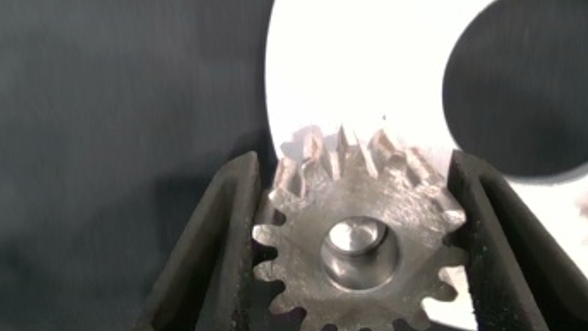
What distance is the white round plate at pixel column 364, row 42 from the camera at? Somewhere near 138 millimetres.
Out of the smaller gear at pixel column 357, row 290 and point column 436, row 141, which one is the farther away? The more distant is point column 436, row 141.
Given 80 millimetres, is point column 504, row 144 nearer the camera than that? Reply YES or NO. NO
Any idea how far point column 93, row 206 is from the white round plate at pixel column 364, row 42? roughly 90 millimetres
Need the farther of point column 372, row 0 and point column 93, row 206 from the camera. It would be point column 93, row 206.
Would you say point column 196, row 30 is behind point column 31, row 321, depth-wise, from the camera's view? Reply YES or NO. NO
